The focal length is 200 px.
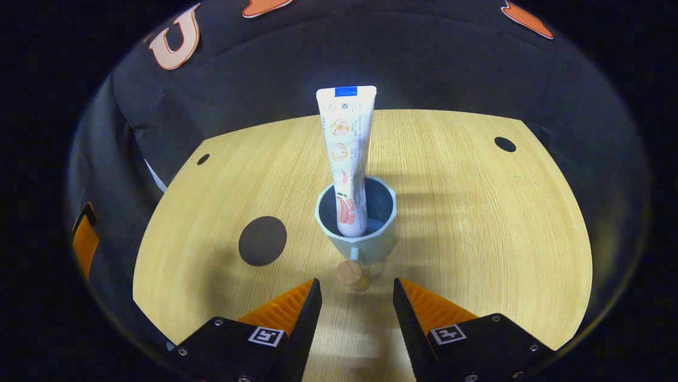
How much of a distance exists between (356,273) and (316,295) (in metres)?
0.037

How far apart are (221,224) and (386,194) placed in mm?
310

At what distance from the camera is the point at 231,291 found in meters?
0.233

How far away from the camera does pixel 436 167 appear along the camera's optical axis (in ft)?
0.983

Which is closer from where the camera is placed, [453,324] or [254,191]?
[453,324]

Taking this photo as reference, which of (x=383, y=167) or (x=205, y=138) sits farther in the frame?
(x=205, y=138)

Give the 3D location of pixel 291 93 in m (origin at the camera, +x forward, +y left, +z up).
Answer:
(0.449, 0.129, 0.292)

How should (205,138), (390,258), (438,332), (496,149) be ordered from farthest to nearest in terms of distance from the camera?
(205,138)
(496,149)
(390,258)
(438,332)

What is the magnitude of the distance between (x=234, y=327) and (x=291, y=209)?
0.251 metres

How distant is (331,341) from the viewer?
166 millimetres

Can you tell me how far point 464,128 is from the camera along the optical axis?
350mm

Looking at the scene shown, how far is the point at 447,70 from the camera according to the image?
311mm

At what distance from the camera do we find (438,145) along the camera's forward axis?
1.088 ft

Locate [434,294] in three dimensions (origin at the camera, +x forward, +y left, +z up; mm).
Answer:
(103, -64, -79)

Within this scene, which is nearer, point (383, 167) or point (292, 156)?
point (383, 167)

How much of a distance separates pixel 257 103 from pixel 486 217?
61.8cm

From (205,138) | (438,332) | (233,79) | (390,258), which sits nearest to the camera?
(438,332)

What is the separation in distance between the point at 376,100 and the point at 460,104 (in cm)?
21.8

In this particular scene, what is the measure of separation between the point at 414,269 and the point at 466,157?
0.247m

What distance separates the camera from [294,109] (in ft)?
1.631

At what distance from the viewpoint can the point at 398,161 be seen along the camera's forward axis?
1.065 feet

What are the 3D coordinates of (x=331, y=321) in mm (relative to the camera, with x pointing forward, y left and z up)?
(185, 13, -175)

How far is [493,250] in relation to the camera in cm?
18.9
